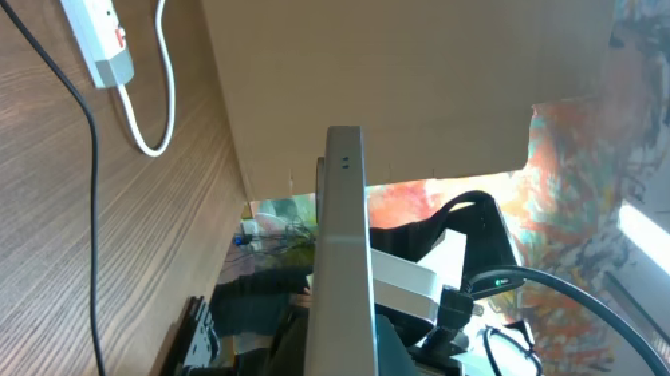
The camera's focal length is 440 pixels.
distance from camera to point x=499, y=14 (cm) = 82
far object point x=603, y=111 vs point x=299, y=353 = point x=603, y=111
nearest pick (point x=67, y=206, point x=562, y=209) = point x=67, y=206
